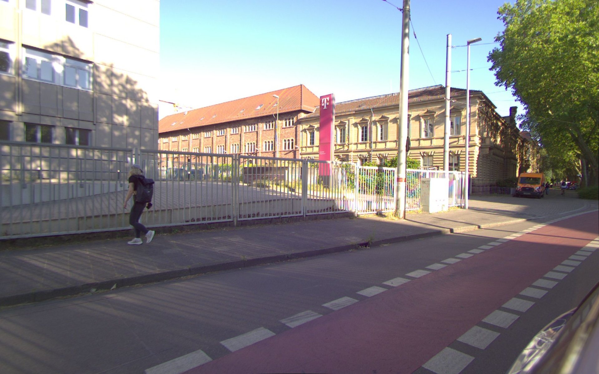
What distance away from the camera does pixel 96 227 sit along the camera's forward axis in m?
7.11

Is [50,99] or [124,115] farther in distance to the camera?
[124,115]

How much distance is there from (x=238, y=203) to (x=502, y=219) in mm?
10478

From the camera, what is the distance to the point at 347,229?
898 centimetres

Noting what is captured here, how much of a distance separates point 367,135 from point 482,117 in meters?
12.8

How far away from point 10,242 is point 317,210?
7.92 metres

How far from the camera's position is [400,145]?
37004mm

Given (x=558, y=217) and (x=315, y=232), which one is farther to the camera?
(x=558, y=217)

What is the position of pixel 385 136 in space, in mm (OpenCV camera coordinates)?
(11309, -5599, 38843)

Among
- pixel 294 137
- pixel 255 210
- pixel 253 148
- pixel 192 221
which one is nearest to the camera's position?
pixel 192 221

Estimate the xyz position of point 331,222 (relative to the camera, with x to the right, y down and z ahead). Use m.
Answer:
(1.17, 1.20, 10.00)

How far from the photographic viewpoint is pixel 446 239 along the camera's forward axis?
27.8 ft

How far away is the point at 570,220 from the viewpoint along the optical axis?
12741 millimetres

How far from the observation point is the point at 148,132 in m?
28.4

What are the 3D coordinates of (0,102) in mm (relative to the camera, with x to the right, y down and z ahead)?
(-19955, -5260, 20950)

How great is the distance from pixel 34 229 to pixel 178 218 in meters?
2.84

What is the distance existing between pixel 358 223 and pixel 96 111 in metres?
24.8

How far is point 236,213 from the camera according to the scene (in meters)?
8.69

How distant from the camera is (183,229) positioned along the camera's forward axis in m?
7.77

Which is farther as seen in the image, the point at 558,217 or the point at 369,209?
the point at 558,217

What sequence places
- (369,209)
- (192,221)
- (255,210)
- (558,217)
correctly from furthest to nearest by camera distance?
1. (558,217)
2. (369,209)
3. (255,210)
4. (192,221)

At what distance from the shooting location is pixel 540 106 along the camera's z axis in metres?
37.6

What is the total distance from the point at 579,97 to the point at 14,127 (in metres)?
45.9
